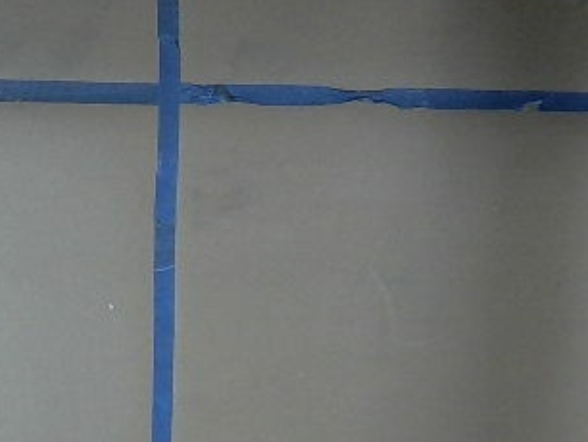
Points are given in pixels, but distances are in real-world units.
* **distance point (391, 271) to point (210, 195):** 10.1 cm
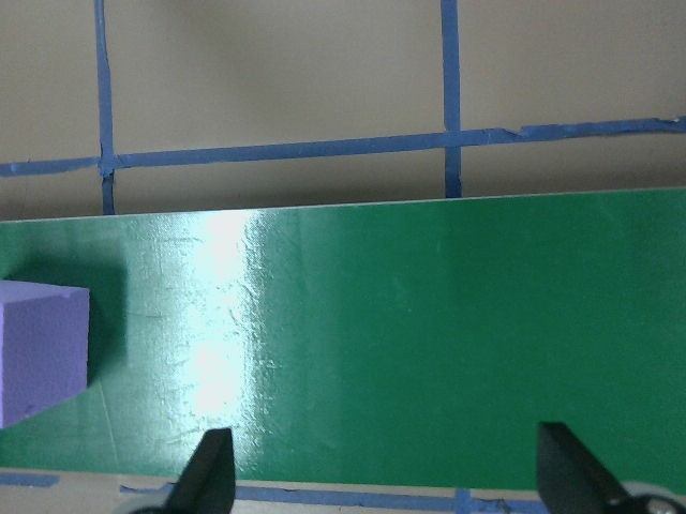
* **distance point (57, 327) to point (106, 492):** 17.5 cm
